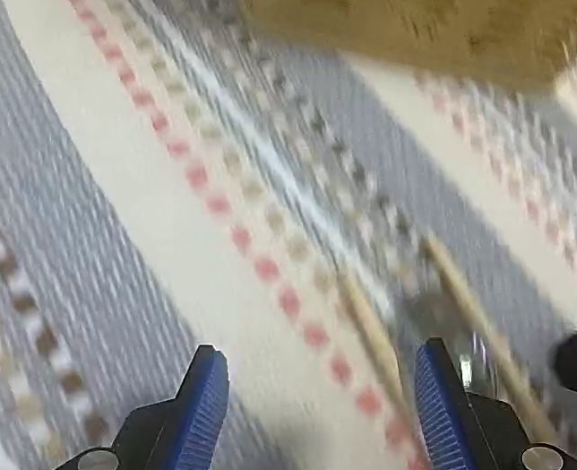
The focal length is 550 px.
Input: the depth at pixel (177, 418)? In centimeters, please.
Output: That's 9.4 cm.
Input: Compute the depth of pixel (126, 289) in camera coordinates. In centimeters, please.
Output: About 15.5 cm.
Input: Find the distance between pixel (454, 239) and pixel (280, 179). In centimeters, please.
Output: About 7.0 cm.
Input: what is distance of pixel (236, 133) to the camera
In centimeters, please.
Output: Roughly 19.6 cm from the viewpoint.
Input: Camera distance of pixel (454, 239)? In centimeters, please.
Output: Close to 20.5 cm.
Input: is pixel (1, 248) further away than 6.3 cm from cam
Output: yes
